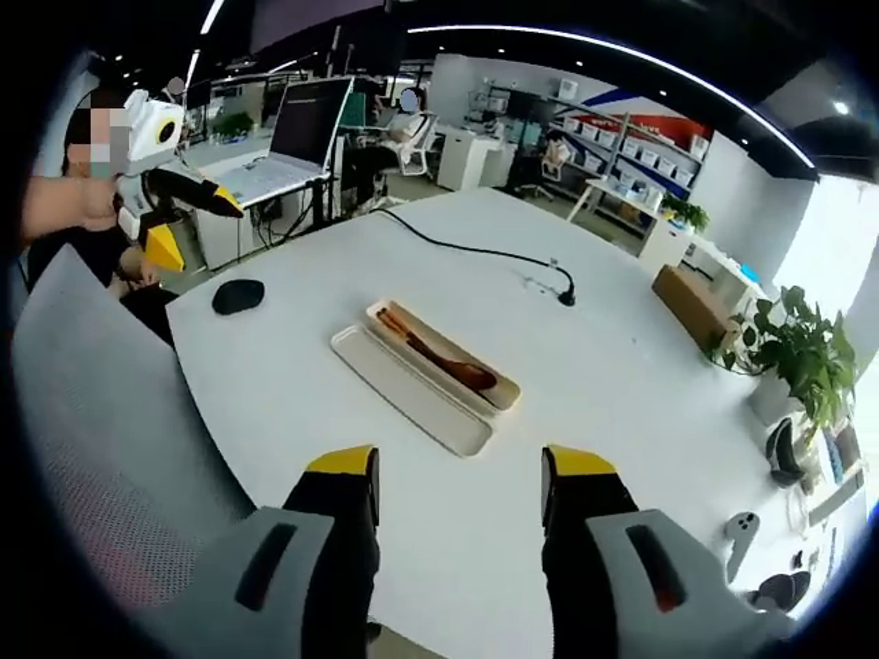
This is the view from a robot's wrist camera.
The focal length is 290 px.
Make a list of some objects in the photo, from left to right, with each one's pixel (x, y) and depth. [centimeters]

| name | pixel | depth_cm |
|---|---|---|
| black computer mouse | [235, 295] | 37.1 |
| laptop | [302, 142] | 56.9 |
| white office chair | [416, 165] | 226.4 |
| white cabinet | [464, 154] | 312.7 |
| brown wooden spoon | [475, 378] | 35.7 |
| white office chair | [551, 172] | 392.9 |
| metal storage shelf | [625, 125] | 358.5 |
| white cabinet | [665, 243] | 212.9 |
| cardboard box | [683, 291] | 62.1 |
| green potted plant | [686, 212] | 220.4 |

